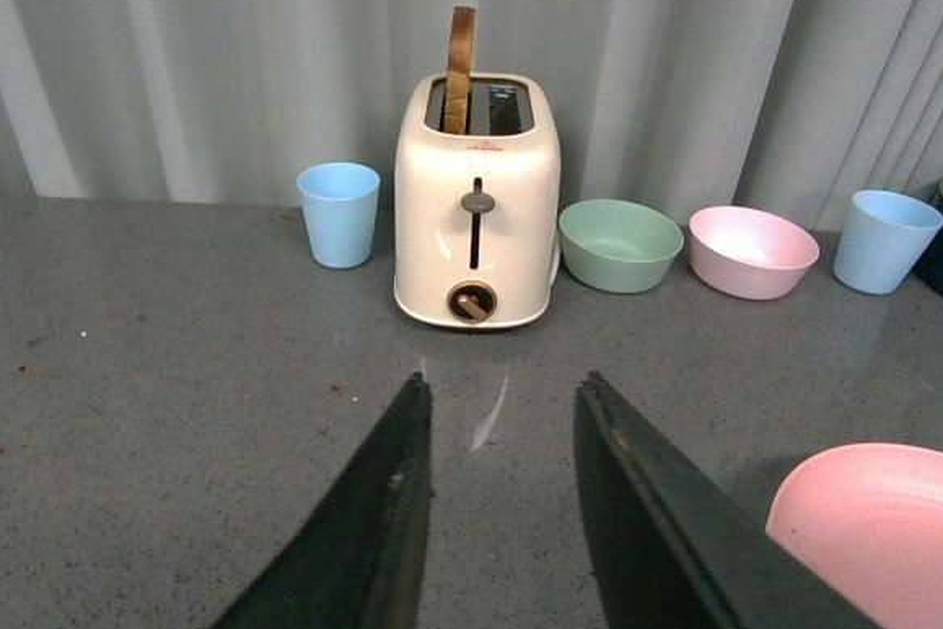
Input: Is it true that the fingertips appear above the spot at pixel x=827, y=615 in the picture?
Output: yes
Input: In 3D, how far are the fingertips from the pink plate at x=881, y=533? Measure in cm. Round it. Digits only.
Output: 42
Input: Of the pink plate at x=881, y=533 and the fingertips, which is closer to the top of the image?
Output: the fingertips
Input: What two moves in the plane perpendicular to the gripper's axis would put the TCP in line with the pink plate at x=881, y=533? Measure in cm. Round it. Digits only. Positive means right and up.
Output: (26, -27)
